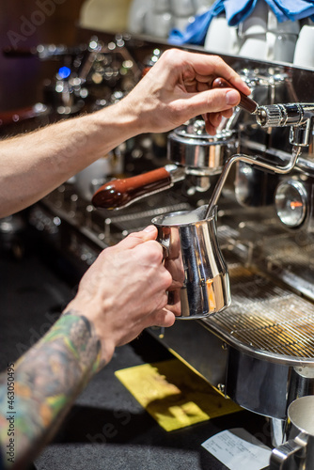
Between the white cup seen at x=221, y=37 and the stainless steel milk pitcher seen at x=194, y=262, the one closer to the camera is the stainless steel milk pitcher.
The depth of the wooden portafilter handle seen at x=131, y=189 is 1024 mm.
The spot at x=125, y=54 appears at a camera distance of 1410 mm.
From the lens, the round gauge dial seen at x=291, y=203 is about 1099 mm away.
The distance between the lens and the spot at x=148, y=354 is 1206 mm.
